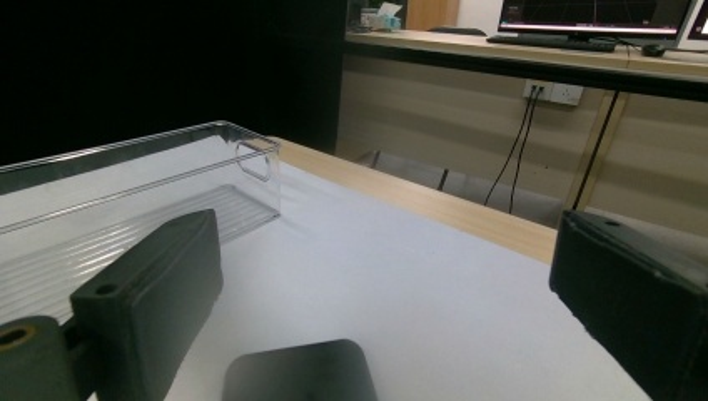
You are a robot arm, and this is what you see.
Say the depth of pixel <65, 116>.
Answer:
643 millimetres
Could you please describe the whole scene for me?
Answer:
Two dark gripper fingers reach over a table covered with a white surface, with a transparent container on the left and a dark, rounded-corner object at the bottom edge. Behind the table is a desk with a monitor, a keyboard and a mouse. Black cables hang from a wall socket below the desk, and a large dark area fills the upper left.
Checking: how far is pixel <371, 248> from my camera right now?
Answer:
313 millimetres
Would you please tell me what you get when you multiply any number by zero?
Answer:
Multiplying any number by zero gives zero.
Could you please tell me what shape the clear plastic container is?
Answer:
Rectangular, with an open top
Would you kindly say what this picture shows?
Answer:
It shows a gripper's two dark fingers over a white-covered table, with a clear plastic container on the left and a desk in the background.
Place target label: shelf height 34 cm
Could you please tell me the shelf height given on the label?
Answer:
34 cm
depth from camera for the bin at <126, 219>
Answer:
241 millimetres
